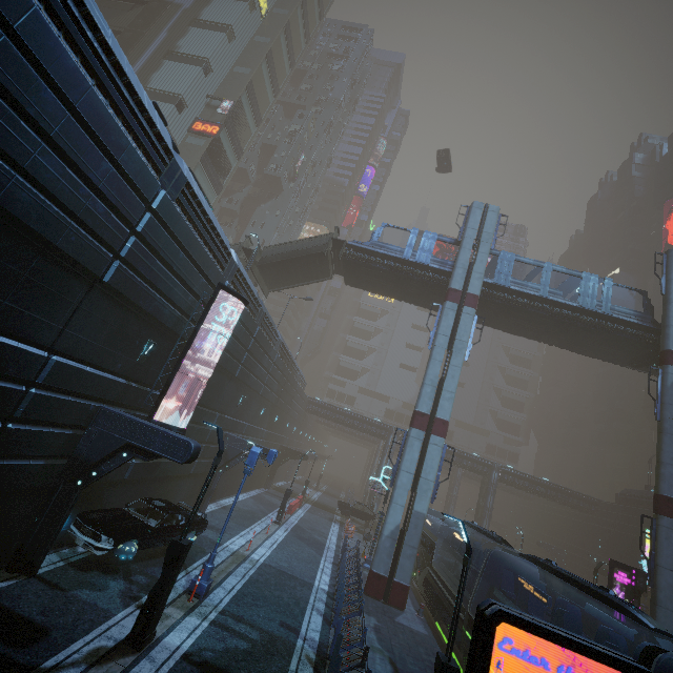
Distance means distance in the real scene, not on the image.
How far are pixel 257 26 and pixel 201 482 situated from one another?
175 feet

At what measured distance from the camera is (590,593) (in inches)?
372

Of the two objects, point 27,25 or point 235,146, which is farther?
point 235,146

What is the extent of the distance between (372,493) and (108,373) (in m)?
39.1

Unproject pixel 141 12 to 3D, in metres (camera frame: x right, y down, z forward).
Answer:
(-23.35, -38.83, 40.28)

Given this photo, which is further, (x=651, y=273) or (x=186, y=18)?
(x=651, y=273)

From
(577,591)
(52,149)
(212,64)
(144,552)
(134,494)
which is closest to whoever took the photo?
(52,149)

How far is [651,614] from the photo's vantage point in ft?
56.8

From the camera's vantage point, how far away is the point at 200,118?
3759 cm

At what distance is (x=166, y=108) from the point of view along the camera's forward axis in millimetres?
34312

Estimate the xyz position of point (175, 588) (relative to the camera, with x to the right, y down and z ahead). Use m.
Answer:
(-5.70, 8.89, 11.88)

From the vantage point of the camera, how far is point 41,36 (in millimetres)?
6707

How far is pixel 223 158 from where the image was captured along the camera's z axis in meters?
40.4

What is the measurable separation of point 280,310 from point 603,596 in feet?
244

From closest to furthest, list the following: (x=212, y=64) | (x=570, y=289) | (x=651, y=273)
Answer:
(x=570, y=289) → (x=212, y=64) → (x=651, y=273)

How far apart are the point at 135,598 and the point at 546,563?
538 inches

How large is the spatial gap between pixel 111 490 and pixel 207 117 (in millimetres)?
39826

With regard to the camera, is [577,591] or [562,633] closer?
[562,633]

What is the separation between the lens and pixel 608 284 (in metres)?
24.5

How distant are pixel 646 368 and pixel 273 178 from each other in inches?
2051

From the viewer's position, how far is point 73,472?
409 inches

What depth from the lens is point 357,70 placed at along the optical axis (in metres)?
65.7

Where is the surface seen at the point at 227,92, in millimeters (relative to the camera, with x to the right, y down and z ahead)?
(-12695, -28518, 39250)
